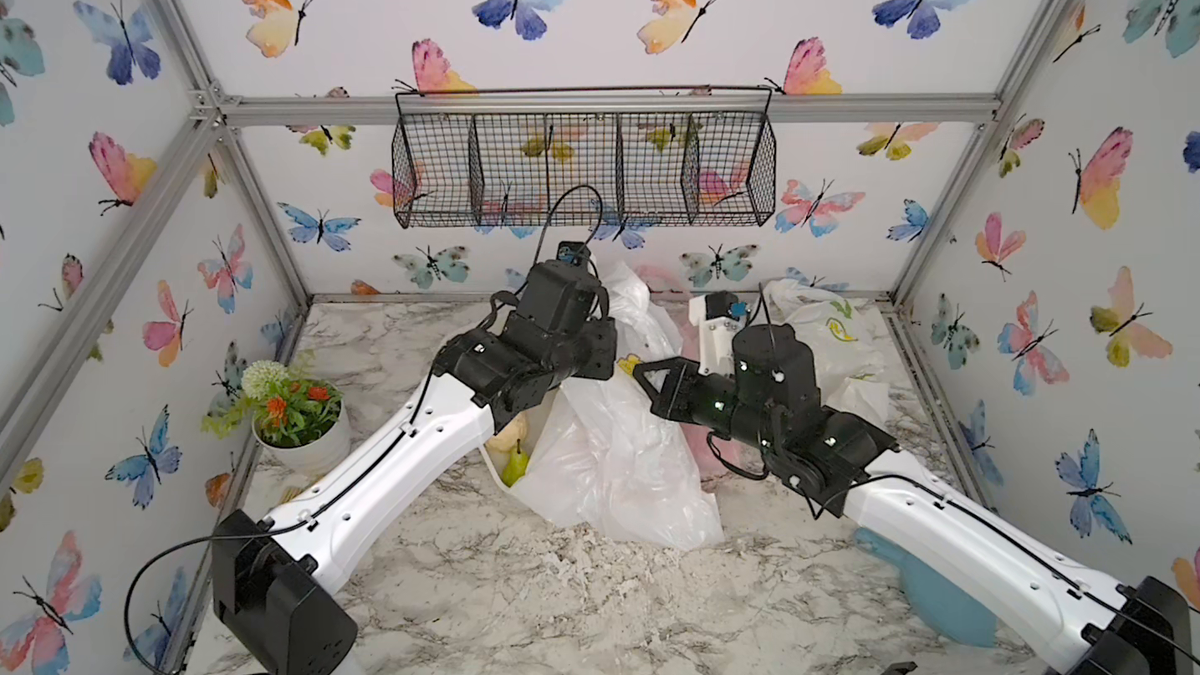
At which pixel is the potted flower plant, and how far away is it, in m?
(298, 425), 0.854 m
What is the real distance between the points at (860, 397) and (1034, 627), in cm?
50.1
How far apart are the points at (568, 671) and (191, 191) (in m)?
0.817
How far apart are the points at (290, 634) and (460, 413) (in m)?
0.189
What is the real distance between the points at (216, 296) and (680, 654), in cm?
88.3
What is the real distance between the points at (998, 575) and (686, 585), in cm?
47.9
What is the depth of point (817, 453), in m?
0.544
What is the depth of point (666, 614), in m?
0.857
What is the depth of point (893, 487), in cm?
50.9
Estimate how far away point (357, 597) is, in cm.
87.1
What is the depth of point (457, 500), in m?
0.961
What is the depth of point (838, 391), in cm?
93.9
